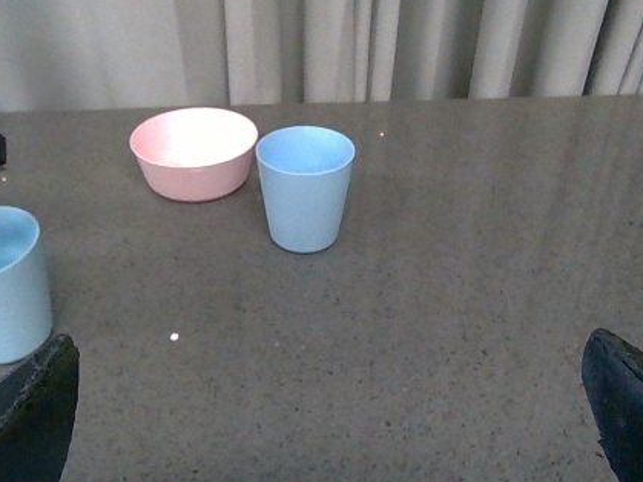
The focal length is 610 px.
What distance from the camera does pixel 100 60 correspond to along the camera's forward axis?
2.284ft

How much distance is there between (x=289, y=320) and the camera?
43.8cm

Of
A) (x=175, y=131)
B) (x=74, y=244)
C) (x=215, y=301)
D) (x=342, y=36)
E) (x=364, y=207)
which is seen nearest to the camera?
(x=215, y=301)

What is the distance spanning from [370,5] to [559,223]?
0.315 m

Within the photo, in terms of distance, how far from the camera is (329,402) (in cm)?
38.0

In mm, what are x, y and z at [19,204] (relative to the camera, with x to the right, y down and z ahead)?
(-282, -33, 549)

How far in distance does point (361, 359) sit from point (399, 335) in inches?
1.46

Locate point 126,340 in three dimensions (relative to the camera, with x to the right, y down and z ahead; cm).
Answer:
(-13.4, 6.8, 41.6)

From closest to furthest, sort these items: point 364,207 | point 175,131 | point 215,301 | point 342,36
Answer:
point 215,301 < point 364,207 < point 175,131 < point 342,36

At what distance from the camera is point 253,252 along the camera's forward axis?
1.646 feet

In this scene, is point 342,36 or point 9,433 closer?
point 9,433

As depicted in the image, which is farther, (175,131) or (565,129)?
(565,129)

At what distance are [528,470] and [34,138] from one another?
23.17 inches

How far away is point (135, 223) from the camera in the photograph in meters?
0.532

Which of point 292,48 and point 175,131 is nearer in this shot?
point 175,131

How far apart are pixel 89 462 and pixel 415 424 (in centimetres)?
18.8

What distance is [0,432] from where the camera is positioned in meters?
0.074

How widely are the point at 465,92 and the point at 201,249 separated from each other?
452 mm

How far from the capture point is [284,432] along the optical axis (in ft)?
1.187

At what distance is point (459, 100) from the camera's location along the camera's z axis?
777 mm

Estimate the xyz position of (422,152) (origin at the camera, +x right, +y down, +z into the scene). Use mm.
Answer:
(107, -95, 658)

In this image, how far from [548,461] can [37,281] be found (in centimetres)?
32.4

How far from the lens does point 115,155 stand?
0.632 m
